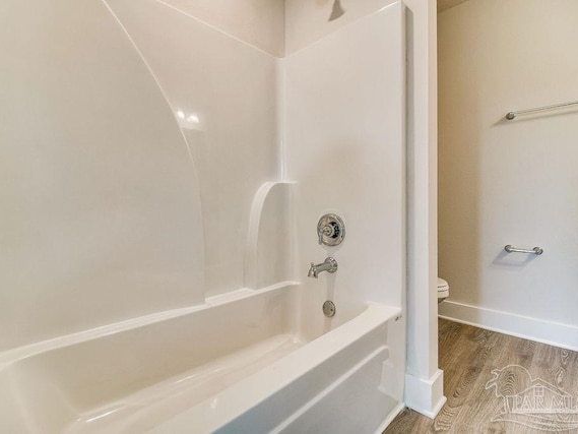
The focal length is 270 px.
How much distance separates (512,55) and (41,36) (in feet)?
9.19

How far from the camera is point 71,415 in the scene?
92 centimetres

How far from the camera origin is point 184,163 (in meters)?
1.28

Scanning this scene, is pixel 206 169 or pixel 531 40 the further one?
pixel 531 40

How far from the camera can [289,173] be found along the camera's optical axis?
1.78 metres

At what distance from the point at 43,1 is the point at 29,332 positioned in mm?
1204

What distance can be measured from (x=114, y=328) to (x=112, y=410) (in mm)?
304

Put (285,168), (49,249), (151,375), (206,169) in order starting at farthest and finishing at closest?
(285,168) > (206,169) > (151,375) > (49,249)

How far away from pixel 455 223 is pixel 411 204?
1.28m

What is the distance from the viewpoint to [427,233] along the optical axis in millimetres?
1271

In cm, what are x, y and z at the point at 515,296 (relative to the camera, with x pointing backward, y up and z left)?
(-206, -58, -166)

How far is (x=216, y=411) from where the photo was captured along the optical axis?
2.06 ft

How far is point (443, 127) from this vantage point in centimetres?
234

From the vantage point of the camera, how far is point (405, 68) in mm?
1303

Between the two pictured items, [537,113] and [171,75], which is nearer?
[171,75]

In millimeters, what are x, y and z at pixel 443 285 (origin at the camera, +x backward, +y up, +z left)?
(-1807, -446, -1006)

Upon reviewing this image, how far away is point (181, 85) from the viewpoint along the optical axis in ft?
4.28

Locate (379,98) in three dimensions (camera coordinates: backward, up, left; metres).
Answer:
(-1.34, 0.59, -0.44)

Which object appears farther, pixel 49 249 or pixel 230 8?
pixel 230 8

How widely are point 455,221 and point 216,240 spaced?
6.52 ft

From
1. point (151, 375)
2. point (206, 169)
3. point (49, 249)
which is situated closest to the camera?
point (49, 249)

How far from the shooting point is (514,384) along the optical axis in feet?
4.79

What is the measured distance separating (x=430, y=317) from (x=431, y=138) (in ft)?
2.75
